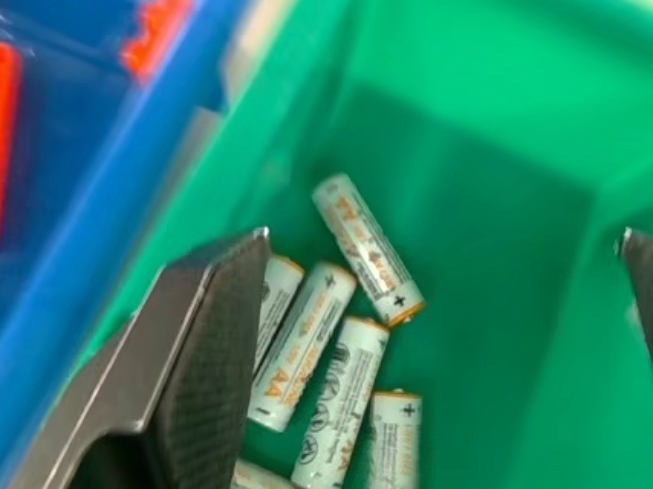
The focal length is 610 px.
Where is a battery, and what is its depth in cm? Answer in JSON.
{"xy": [334, 428], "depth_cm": 18.3}
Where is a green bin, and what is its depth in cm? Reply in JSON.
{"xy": [465, 95], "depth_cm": 20.9}
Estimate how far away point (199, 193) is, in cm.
12.5
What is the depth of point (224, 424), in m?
0.075
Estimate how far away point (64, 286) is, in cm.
11.7
